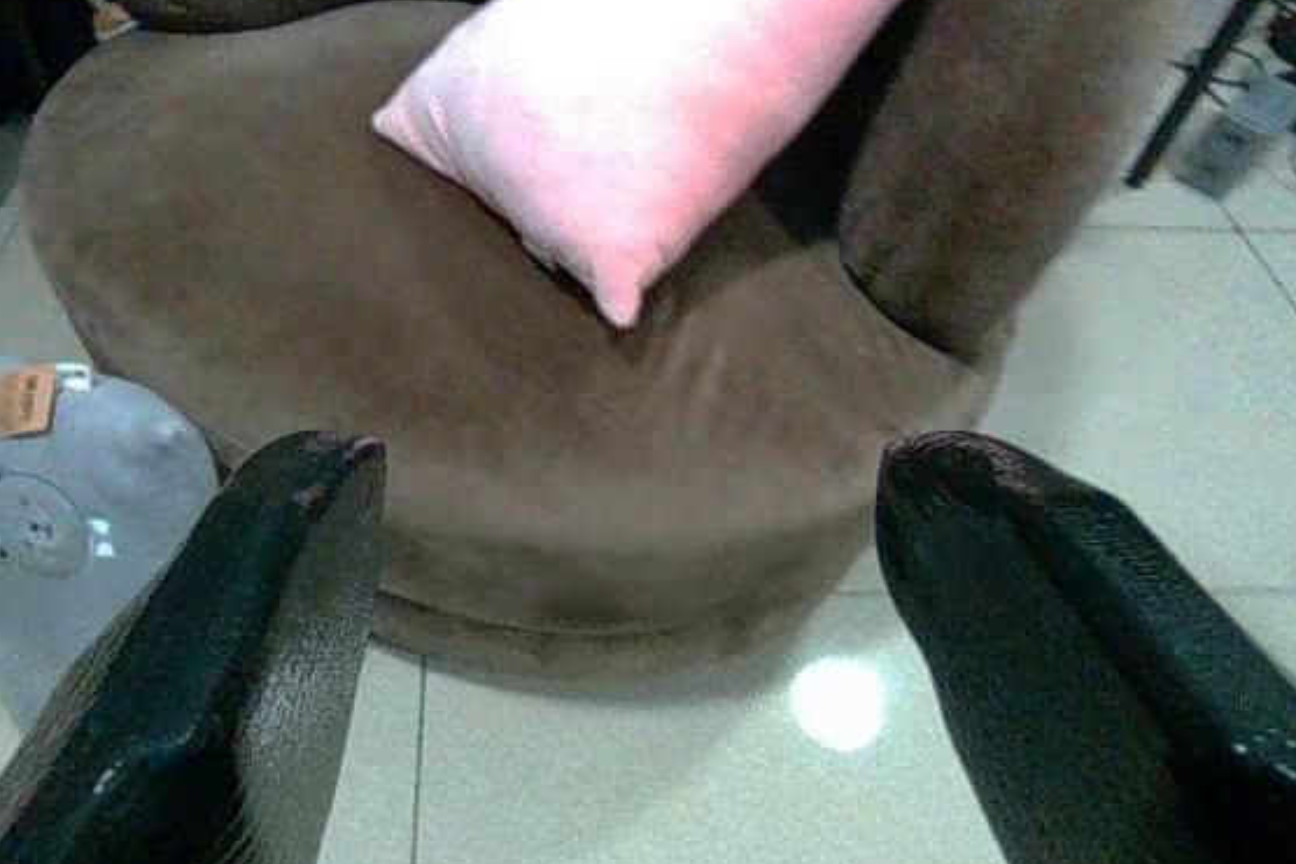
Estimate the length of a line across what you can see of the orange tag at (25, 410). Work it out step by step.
True size ≈ 4.2 cm
Edges: (25, 369), (25, 436)
Size in pixels = 436 - 369 = 67 px
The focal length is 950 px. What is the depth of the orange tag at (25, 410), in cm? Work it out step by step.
Depth = focal length * true size / size in pixels = 950 * 4.2 / 67 = 59.6 cm
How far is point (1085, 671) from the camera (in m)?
0.067
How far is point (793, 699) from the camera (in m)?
0.843
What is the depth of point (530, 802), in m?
0.787
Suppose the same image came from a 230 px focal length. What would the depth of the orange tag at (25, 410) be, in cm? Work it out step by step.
Depth = focal length * true size / size in pixels = 230 * 4.2 / 67 = 14.4 cm
